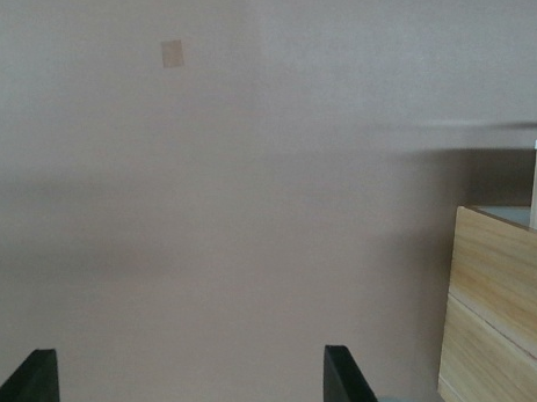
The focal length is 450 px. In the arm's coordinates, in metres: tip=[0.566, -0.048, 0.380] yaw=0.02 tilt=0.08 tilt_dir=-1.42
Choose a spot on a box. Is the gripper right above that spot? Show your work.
Box: pixel (514, 308)
Going straight down, the gripper lands at: (209, 182)
Error right in the picture ~ 0.306 m
Error up in the picture ~ -0.116 m
Picture right, in the arm's axes = (cos(yaw), sin(yaw)) = (cos(0.02), sin(0.02)) = (1.000, 0.020)
Picture up, in the arm's axes = (-sin(yaw), cos(yaw)) = (-0.020, 1.000)
Move = error right * picture right + error up * picture up = 0.306 * (1.000, 0.020) + (-0.116) * (-0.020, 1.000) = (0.308, -0.110) m
New position = tip + move = (0.566, -0.048) + (0.308, -0.110) = (0.874, -0.158) m
Length of the move = sqrt(0.308**2 + (-0.110)**2) = 0.327 m
Lined up (within 0.02 m)? 0.327 >= 0.02, so no
